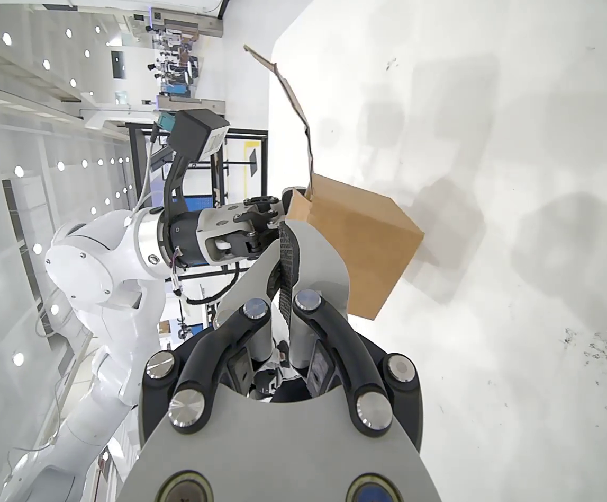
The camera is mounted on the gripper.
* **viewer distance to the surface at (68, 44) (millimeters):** 3470
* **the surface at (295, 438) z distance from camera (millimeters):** 57
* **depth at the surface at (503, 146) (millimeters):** 164
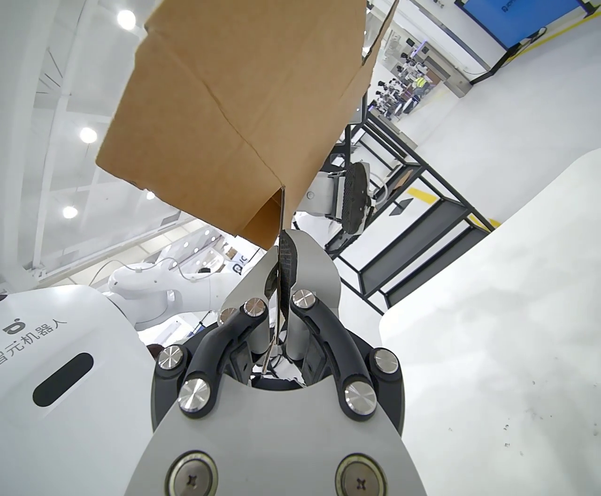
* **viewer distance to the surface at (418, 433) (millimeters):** 340
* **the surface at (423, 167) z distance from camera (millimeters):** 1043
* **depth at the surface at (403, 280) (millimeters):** 1451
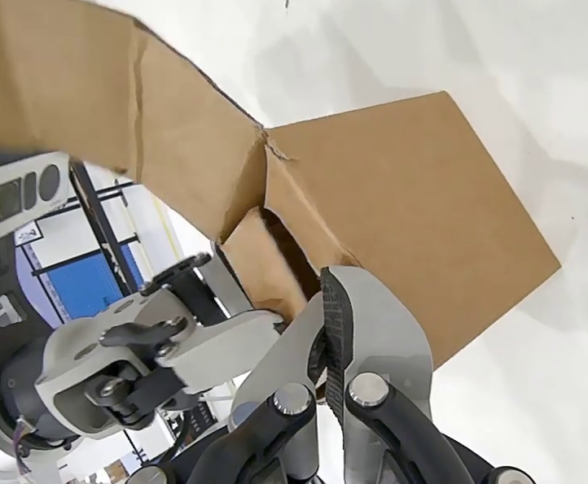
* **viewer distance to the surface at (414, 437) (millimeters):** 68
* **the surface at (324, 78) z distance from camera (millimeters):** 203
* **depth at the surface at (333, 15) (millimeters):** 183
